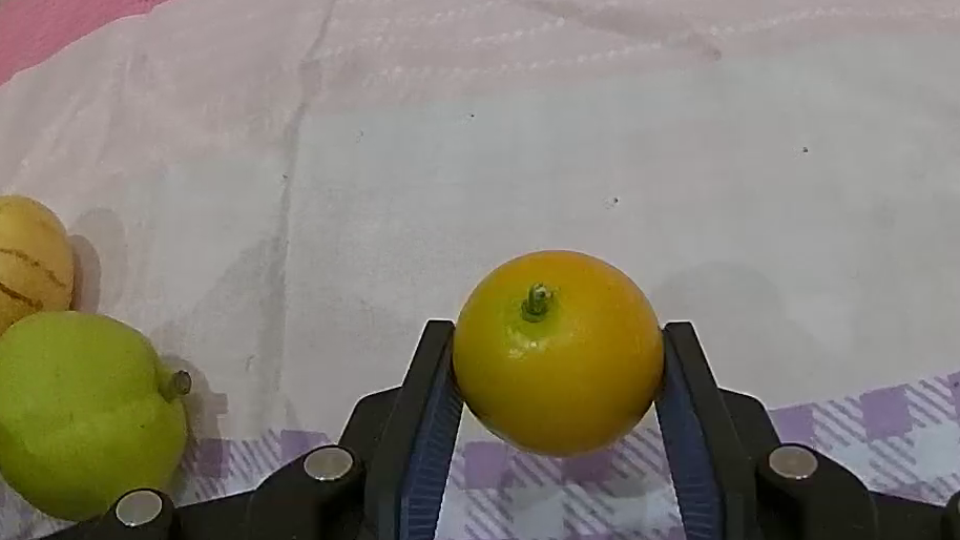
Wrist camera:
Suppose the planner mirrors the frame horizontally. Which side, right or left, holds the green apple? right
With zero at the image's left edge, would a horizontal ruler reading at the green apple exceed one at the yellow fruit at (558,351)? no
